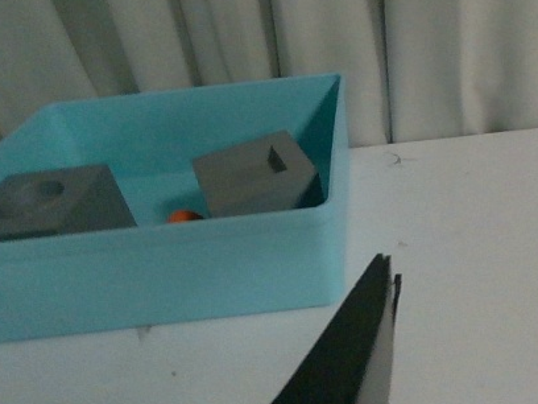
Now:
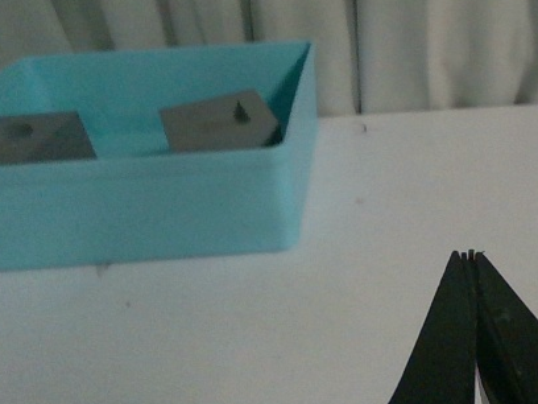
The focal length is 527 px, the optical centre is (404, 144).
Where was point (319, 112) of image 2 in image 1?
[350, 145]
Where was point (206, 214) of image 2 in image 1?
[248, 274]
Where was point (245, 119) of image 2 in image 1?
[281, 166]
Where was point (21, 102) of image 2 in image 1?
[48, 152]
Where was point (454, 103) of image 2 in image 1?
[488, 128]
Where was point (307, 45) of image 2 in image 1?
[337, 77]
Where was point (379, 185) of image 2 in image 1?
[420, 224]
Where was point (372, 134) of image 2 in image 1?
[406, 164]
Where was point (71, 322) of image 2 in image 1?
[116, 396]
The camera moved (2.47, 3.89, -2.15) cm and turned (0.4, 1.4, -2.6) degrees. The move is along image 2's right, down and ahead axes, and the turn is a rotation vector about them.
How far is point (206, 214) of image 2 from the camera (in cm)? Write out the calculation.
Same point in image 1: (248, 274)
Lens distortion: small
Corrected for the turn = (248, 274) rotated by (-0.4, -1.4, 2.6) degrees = (228, 271)
Shift in y = 271 − 214 = 57 px
Pixels from centre = 271 − 144 = 127 px
Depth = (focal length × move down − pixels from centre × move ahead) / shift = (527 × 3.89 − 127 × (-2.15)) / 57 = (2050.03 − (-273.05)) / 57 = 2323.08 / 57 = 40.8 cm
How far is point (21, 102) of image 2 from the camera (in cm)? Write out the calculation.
Same point in image 1: (48, 152)
Lens distortion: small
Corrected for the turn = (48, 152) rotated by (-0.4, -1.4, 2.6) degrees = (29, 139)
Shift in y = 139 − 102 = 37 px
Pixels from centre = 139 − 144 = -5 px
Depth = (focal length × move down − pixels from centre × move ahead) / shift = (527 × 3.89 − (-5) × (-2.15)) / 37 = (2050.03 − 10.75) / 37 = 2039.28 / 37 = 55.1 cm
